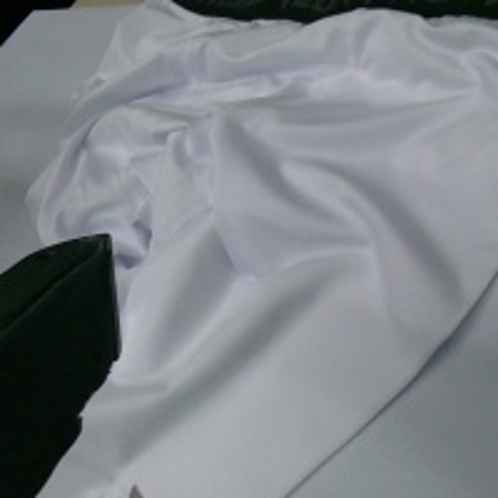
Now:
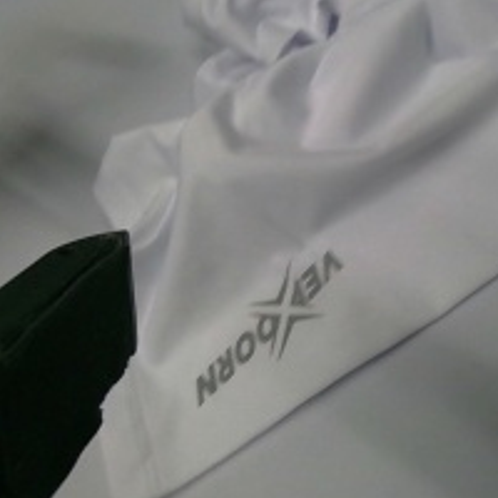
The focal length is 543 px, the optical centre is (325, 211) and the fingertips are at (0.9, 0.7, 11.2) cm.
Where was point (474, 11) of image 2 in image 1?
[260, 234]
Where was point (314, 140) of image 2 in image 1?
[122, 373]
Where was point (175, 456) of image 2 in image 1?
out of view
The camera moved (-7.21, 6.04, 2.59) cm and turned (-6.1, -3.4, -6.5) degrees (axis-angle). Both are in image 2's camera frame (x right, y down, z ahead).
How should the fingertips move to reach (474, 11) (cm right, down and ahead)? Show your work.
In image 1: (260, 234)
Lens distortion: small
Corrected for the turn = (260, 234) rotated by (6.1, 3.4, 6.5) degrees = (293, 171)
Parallax in x = 293 - 474 = -181 px
Pixels from centre = 293 - 325 = -32 px
Depth = (focal length × move right - pixels from centre × move ahead) / parallax = (543 × (-7.21) - (-32) × 2.59) / (-181) = (-3915.03 - (-82.88)) / (-181) = -3832.15 / (-181) = 21.2 cm
Right of the camera = (x - centre x) × depth / focal length = (474 - 325) × 21.2 / 543 = 5.8 cm
Down from the camera = (y - centre y) × depth / focal length = (11 - 211) × 21.2 / 543 = -7.8 cm
From the fingertips = (right, down, depth) - fingertips = (5.8, -7.8, 21.2) - (0.9, 0.7, 11.2) = (4.9, -8.5, 10.0) cm
Would closing now pinch that exact spot? no
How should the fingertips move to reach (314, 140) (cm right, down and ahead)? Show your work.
In image 1: (122, 373)
Lens distortion: small
Corrected for the turn = (122, 373) rotated by (6.1, 3.4, 6.5) degrees = (149, 288)
Parallax in x = 149 - 314 = -165 px
Pixels from centre = 149 - 325 = -176 px
Depth = (focal length × move right - pixels from centre × move ahead) / parallax = (543 × (-7.21) - (-176) × 2.59) / (-165) = (-3915.03 - (-455.84)) / (-165) = -3459.19 / (-165) = 21.0 cm
Right of the camera = (x - centre x) × depth / focal length = (314 - 325) × 21.0 / 543 = -0.4 cm
Down from the camera = (y - centre y) × depth / focal length = (140 - 211) × 21.0 / 543 = -2.7 cm
From the fingertips = (right, down, depth) - fingertips = (-0.4, -2.7, 21.0) - (0.9, 0.7, 11.2) = (-1.3, -3.4, 9.8) cm
Would closing now pinch that exact spot? no
